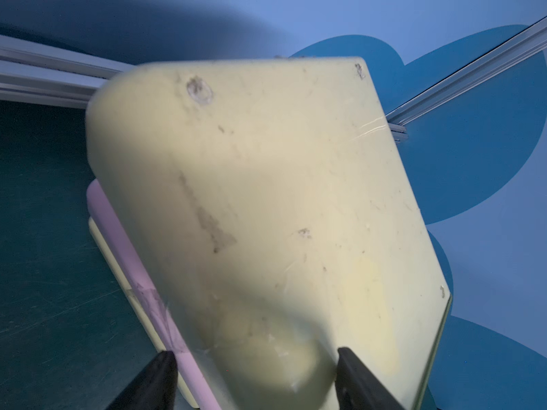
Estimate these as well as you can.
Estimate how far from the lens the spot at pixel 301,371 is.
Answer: 8 cm
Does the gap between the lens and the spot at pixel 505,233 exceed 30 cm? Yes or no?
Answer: yes
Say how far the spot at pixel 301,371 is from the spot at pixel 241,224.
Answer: 5 cm
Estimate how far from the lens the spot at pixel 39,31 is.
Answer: 20 cm
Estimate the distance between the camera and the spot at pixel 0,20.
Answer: 18 cm
